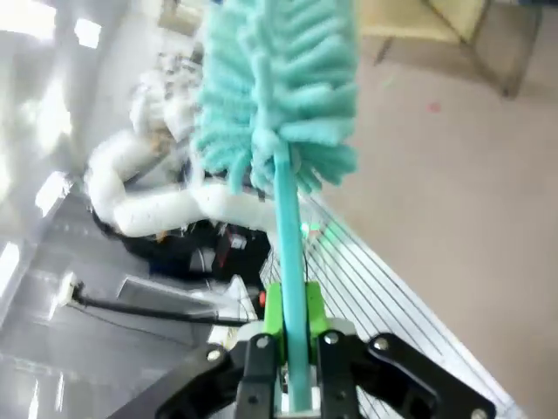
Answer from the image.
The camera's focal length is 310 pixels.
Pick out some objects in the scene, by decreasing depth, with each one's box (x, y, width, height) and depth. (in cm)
1. metal wire rack: [262, 198, 263, 221]; 82.8 cm
2. yellow chair: [356, 0, 185, 96]; 32.6 cm

